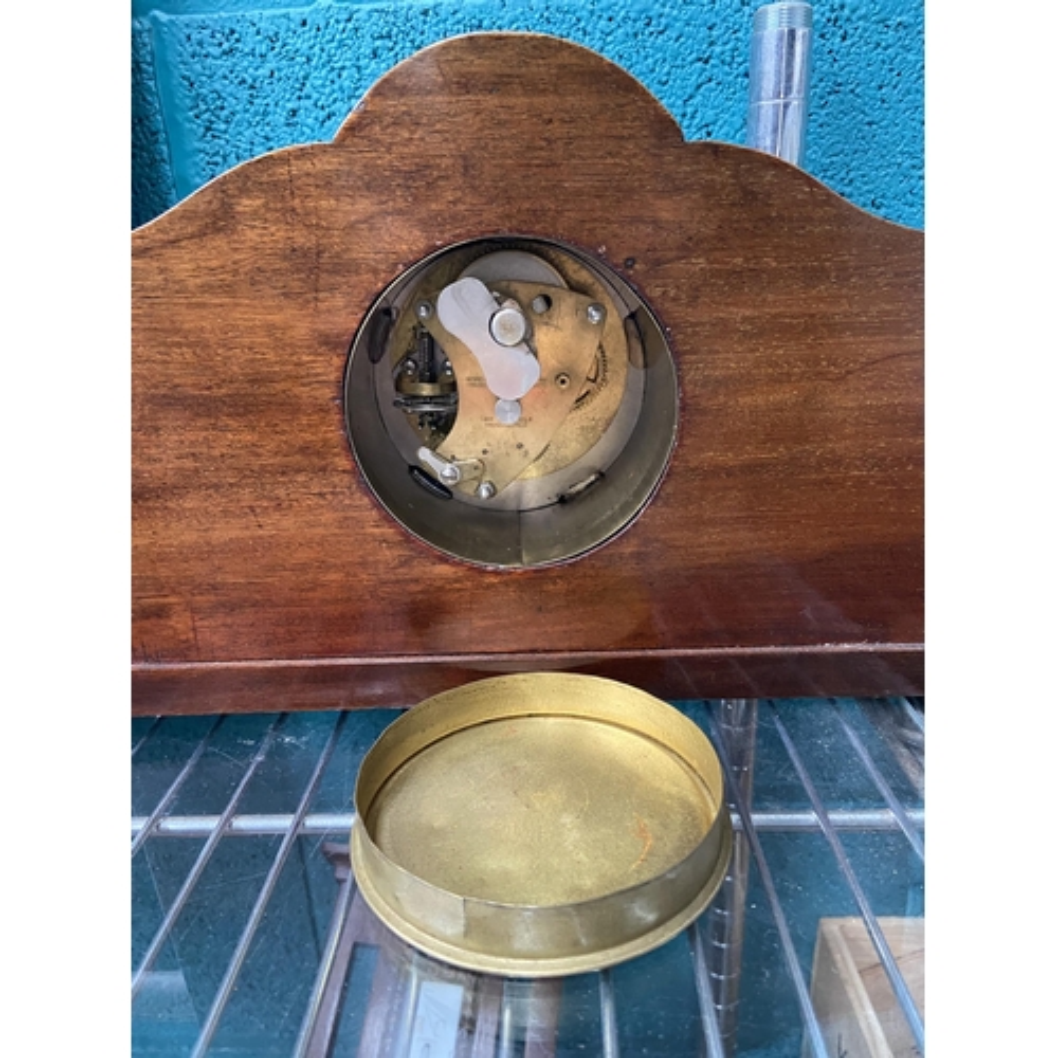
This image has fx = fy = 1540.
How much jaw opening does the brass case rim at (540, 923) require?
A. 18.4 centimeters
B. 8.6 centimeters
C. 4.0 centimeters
B.
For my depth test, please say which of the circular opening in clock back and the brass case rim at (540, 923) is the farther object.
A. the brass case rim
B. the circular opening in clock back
B.
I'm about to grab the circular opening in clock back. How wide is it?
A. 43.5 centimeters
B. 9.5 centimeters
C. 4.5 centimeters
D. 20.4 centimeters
B.
